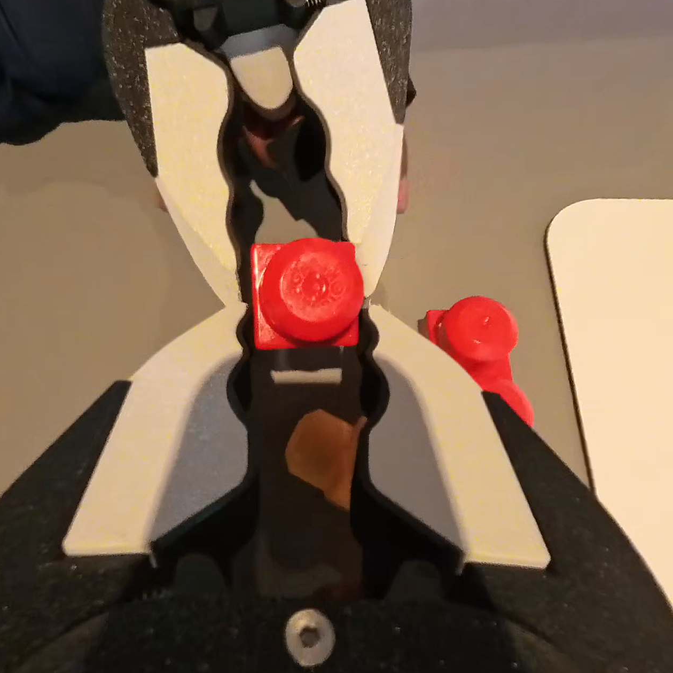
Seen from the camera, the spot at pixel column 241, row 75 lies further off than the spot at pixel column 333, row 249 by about five centimetres.
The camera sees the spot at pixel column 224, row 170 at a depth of fourteen centimetres.
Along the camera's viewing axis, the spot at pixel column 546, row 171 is twenty-four centimetres out.
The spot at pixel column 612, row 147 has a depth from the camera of twenty-five centimetres.
